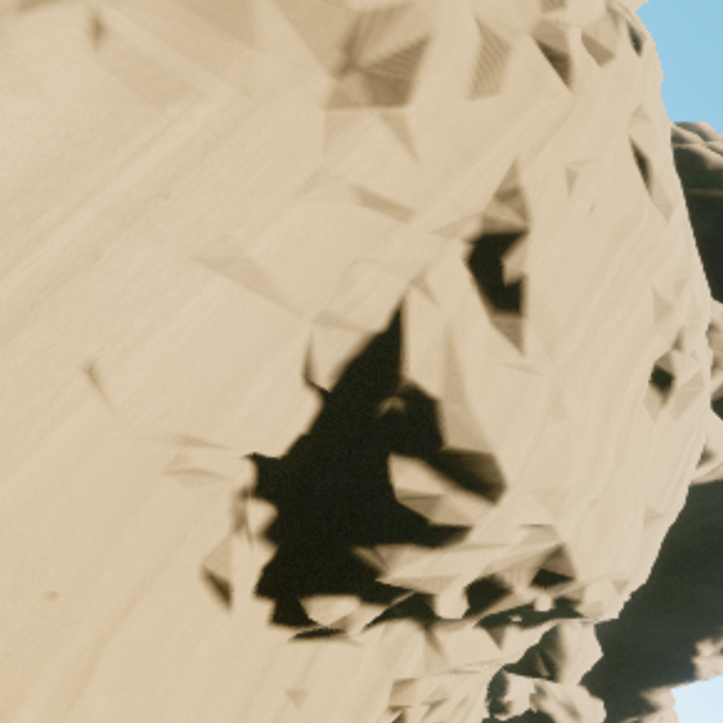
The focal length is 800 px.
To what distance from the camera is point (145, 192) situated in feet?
25.9

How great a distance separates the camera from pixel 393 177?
1016 centimetres

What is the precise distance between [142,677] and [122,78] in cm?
657

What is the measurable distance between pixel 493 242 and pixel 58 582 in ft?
24.4

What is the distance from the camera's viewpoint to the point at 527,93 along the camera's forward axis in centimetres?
1143

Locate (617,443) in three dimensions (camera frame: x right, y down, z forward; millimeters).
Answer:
(4787, 1530, 14092)

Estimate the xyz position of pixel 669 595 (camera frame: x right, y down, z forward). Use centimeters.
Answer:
(1643, 1242, 3905)

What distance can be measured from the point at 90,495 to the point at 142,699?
275 centimetres

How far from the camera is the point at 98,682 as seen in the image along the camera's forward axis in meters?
9.32

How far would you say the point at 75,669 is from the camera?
9167 mm

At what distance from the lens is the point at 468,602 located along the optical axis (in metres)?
13.0

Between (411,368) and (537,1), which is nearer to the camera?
(411,368)

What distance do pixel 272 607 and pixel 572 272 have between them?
7.02 metres

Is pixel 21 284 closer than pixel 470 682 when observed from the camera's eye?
Yes

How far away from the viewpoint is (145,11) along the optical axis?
8.62 m

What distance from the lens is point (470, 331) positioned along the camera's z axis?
12.0 m

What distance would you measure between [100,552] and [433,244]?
5.90 meters

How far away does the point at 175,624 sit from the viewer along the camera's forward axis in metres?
10.3

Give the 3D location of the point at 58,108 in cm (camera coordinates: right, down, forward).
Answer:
(-230, -195, 714)

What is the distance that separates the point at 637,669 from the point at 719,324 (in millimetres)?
23713

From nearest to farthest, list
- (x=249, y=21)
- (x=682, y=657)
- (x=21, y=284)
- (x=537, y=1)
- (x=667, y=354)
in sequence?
(x=21, y=284) < (x=249, y=21) < (x=537, y=1) < (x=667, y=354) < (x=682, y=657)

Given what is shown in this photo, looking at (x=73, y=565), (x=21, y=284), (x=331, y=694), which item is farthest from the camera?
(x=331, y=694)

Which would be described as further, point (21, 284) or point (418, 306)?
point (418, 306)
